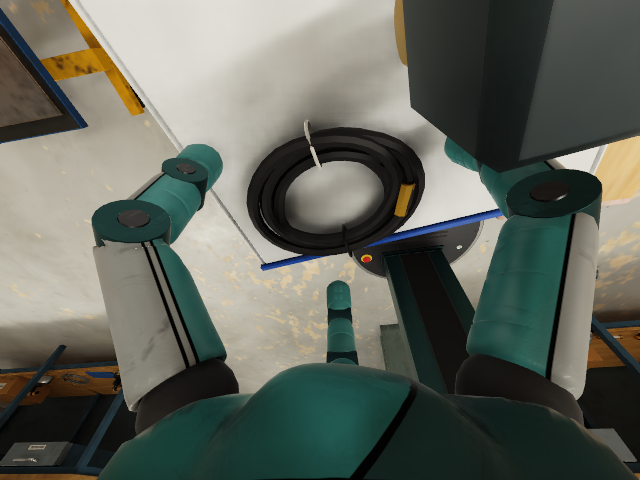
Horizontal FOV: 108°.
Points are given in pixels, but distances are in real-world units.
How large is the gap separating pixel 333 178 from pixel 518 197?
100 millimetres

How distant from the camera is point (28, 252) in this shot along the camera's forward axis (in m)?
1.38

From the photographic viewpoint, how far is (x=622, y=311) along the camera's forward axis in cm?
171.1

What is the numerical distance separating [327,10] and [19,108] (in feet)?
2.85

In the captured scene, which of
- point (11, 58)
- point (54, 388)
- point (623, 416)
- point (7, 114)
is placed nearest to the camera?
point (11, 58)

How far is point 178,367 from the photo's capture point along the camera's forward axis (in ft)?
0.16

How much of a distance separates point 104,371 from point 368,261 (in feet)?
8.33

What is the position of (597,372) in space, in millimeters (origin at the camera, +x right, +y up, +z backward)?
(2183, -1042, -1832)

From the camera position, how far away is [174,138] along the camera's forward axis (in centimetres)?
13.5

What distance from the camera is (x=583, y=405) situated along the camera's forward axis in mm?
1708

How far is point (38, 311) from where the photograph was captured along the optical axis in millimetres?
1810

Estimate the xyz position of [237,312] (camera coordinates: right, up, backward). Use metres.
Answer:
(-0.632, -0.555, -1.784)

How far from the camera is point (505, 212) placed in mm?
75

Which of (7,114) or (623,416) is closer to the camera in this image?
(7,114)

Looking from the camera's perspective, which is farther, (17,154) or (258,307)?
(258,307)

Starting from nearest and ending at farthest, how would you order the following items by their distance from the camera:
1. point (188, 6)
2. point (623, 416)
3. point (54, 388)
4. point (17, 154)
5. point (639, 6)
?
point (639, 6) → point (188, 6) → point (17, 154) → point (623, 416) → point (54, 388)

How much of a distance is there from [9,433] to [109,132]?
3.62 metres

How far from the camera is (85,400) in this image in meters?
2.47

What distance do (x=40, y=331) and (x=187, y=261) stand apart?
1.85m

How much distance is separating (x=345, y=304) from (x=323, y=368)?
0.463ft

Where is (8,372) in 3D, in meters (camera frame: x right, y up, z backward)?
(-2.832, -1.205, -2.118)

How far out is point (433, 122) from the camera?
52mm
